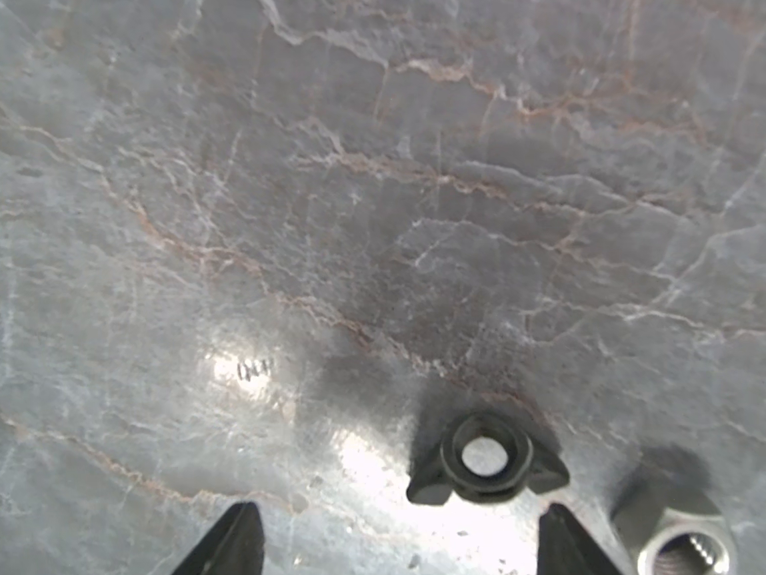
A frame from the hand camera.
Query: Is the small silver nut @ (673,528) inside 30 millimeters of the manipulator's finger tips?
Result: No
